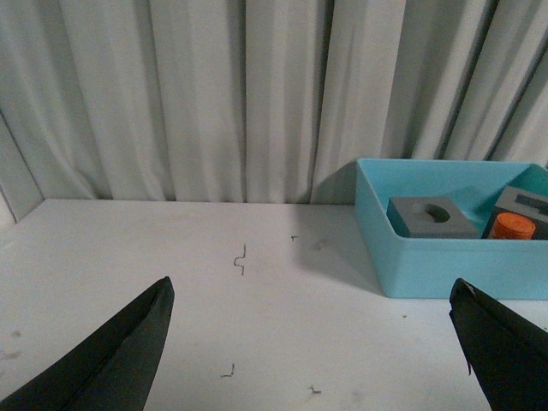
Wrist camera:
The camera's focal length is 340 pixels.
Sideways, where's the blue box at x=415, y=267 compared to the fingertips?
Estimate: 163 millimeters to the right.

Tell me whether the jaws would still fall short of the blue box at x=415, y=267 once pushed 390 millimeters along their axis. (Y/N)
N

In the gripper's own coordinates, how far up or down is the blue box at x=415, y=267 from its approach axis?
It's 196 millimeters down in the gripper's frame.

